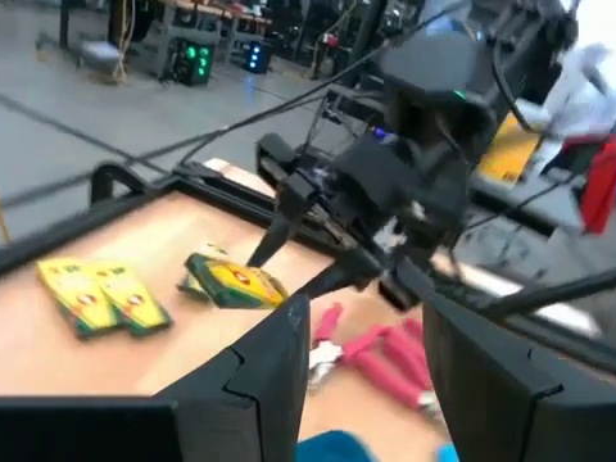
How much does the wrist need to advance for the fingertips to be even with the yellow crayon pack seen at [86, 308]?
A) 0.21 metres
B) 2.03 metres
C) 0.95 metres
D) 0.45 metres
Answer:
A) 0.21 metres
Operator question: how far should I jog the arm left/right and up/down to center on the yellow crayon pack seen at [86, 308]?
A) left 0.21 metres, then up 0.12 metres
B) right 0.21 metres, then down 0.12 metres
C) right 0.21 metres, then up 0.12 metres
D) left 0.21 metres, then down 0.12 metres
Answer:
D) left 0.21 metres, then down 0.12 metres
